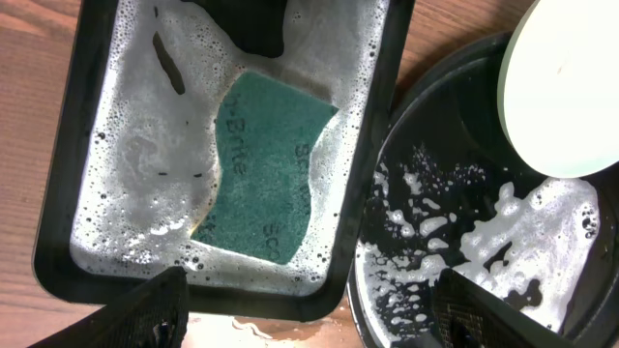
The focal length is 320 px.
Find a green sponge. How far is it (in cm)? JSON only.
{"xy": [266, 174], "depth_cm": 20.5}
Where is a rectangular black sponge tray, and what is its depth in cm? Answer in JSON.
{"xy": [68, 184], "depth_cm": 19.2}
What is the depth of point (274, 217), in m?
0.21
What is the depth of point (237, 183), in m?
0.20
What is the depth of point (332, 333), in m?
0.27
